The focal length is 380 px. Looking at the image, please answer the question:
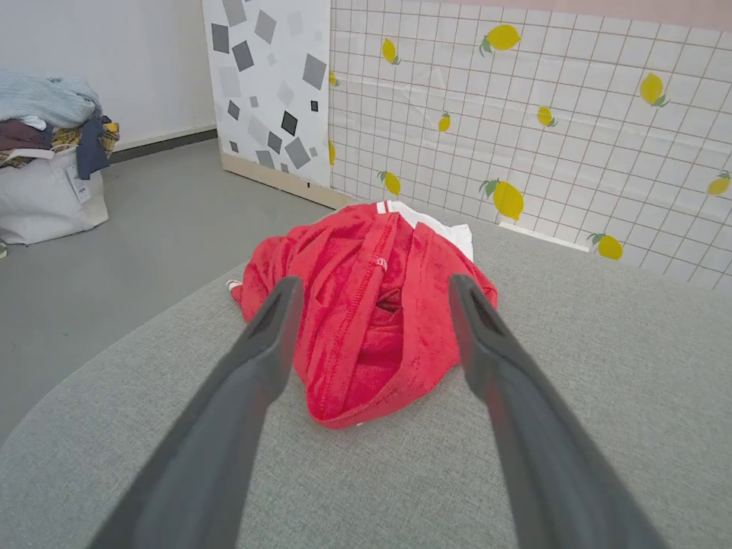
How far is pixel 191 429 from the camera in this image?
6.4 cm

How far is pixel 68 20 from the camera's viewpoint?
1.171 metres

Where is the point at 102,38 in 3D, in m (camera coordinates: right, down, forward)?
(-0.962, -0.863, 1.280)

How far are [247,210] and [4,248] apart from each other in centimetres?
68.9

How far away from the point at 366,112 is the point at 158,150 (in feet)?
3.793

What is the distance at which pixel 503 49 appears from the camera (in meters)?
0.802

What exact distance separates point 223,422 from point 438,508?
0.178 metres

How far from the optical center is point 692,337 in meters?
0.314

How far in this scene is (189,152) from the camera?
1.746 m

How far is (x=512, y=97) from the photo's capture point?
0.837 m

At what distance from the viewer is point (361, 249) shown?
0.287 meters

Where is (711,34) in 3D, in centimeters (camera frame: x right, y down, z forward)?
(61.8, -42.8, 62.0)

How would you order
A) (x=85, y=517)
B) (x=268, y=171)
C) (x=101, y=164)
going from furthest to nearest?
(x=268, y=171) → (x=101, y=164) → (x=85, y=517)

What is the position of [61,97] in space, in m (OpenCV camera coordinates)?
(-0.814, -0.474, 0.940)

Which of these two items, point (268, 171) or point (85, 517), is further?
point (268, 171)

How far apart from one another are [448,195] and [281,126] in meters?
0.617

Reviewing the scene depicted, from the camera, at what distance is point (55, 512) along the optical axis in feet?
0.649

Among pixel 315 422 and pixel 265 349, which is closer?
pixel 265 349

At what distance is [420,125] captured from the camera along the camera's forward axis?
98.3 cm

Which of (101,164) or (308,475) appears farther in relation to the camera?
(101,164)

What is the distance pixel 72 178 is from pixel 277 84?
65.2 cm

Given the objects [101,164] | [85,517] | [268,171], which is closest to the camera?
[85,517]

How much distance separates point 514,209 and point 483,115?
24.9 centimetres
